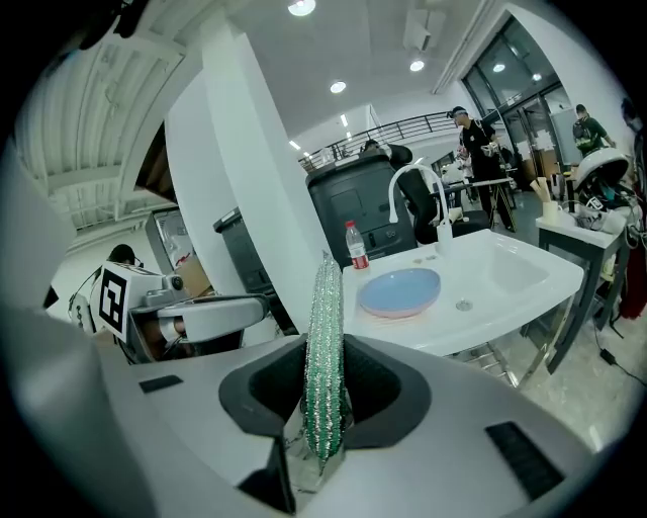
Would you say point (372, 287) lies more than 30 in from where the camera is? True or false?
False.

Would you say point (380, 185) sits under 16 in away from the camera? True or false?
False.

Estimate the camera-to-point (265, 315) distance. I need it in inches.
5.6

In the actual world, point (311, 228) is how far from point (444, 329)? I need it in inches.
21.1

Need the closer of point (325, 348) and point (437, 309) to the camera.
point (325, 348)

